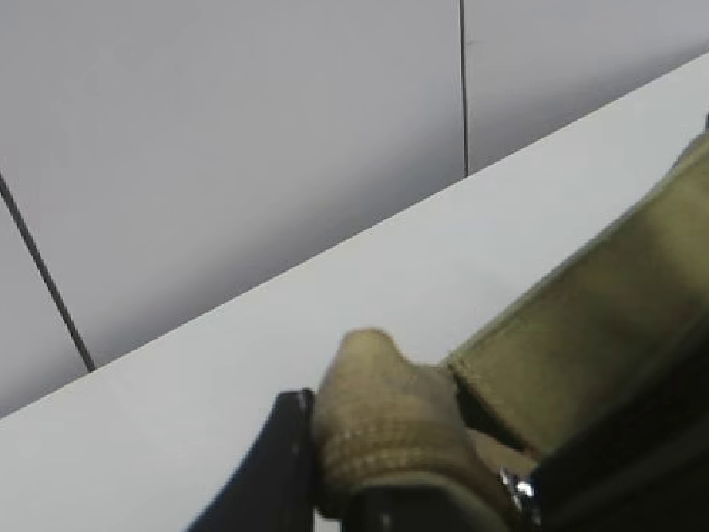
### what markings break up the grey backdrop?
thin dark lines

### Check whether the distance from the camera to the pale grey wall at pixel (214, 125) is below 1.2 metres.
Yes.

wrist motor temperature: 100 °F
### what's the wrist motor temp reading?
The wrist motor is reading 100 °F.

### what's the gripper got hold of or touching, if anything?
tan-olive fabric

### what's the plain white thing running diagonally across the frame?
It's a flat, smooth surface that looks like a tabletop.

